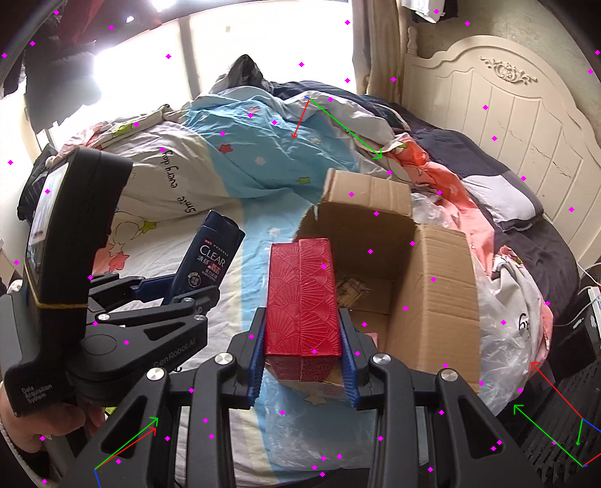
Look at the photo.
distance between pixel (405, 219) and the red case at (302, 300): 27 cm
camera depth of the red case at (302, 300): 11 cm
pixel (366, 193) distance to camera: 34 cm
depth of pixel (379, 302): 40 cm
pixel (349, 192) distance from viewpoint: 35 cm
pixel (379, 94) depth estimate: 114 cm
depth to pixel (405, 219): 32 cm
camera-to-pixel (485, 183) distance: 59 cm
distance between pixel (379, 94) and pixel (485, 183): 97 cm
